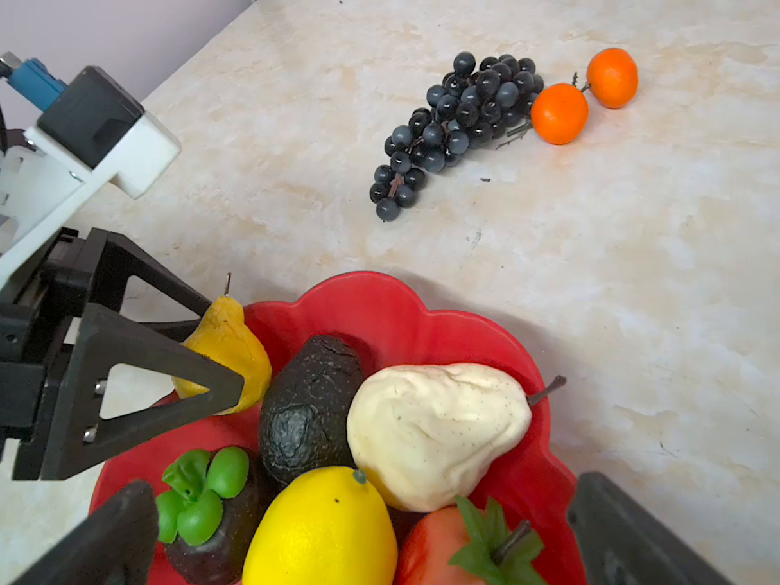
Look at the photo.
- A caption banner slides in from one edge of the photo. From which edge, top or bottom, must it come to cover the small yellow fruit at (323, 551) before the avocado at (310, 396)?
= bottom
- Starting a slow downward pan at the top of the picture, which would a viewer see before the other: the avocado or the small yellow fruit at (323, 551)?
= the avocado
